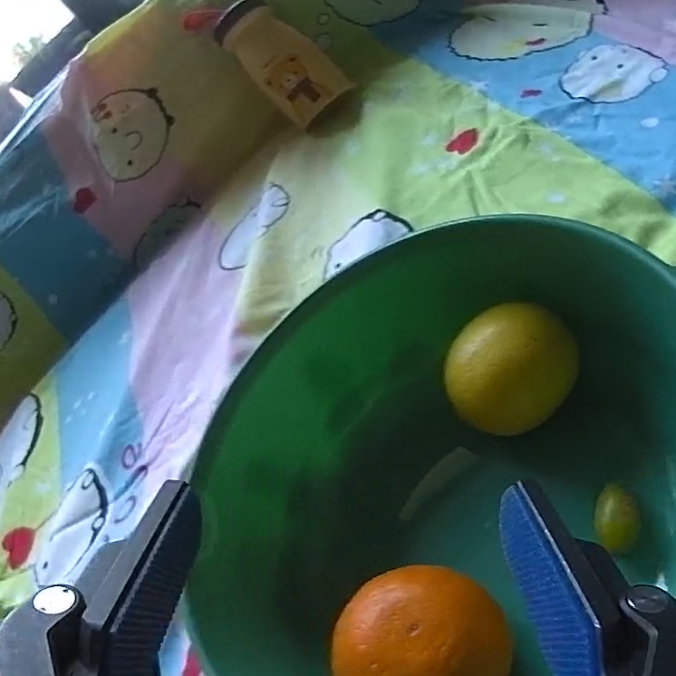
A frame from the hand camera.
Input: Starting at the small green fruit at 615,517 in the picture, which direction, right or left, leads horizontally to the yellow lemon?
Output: left
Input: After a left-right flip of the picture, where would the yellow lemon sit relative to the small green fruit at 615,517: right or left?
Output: right
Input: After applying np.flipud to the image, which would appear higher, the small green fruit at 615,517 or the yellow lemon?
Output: the small green fruit
